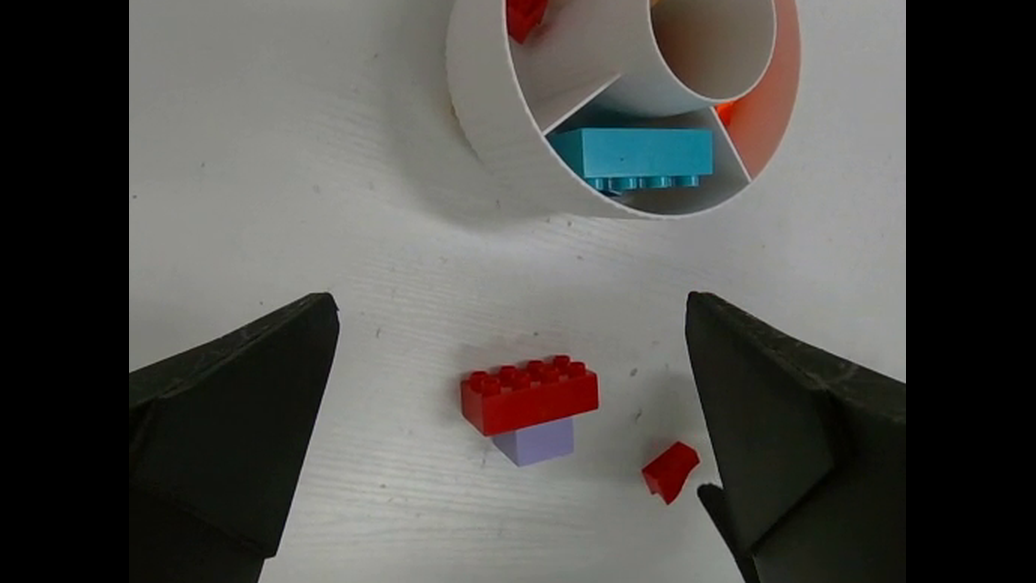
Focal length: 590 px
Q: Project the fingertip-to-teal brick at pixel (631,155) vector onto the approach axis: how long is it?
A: To be level with the teal brick at pixel (631,155), the gripper must still advance 9.1 cm.
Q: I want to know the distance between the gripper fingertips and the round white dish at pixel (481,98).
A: The round white dish at pixel (481,98) lies roughly 11.2 cm from the fingertips.
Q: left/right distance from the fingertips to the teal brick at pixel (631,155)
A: Centering the tool tip on the teal brick at pixel (631,155) calls for a sideways translation of 4.6 cm to the right.
